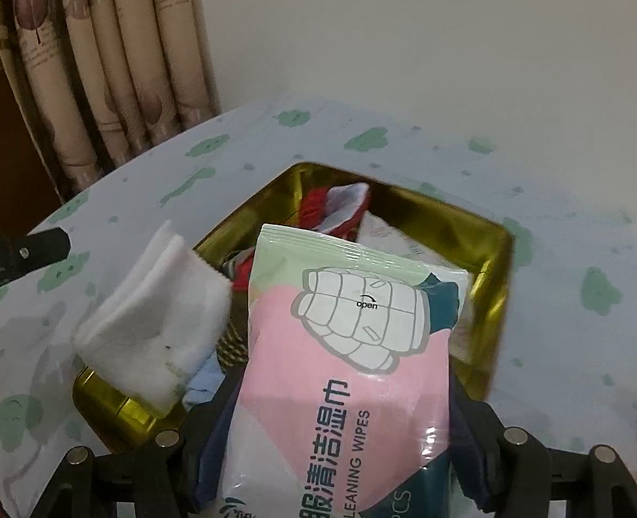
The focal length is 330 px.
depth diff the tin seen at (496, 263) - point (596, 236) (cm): -5.8
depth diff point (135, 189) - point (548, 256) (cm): 9.3
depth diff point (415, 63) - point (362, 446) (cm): 28.4
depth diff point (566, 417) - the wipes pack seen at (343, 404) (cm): 6.7
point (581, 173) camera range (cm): 29.1
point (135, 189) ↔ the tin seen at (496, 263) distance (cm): 36.9
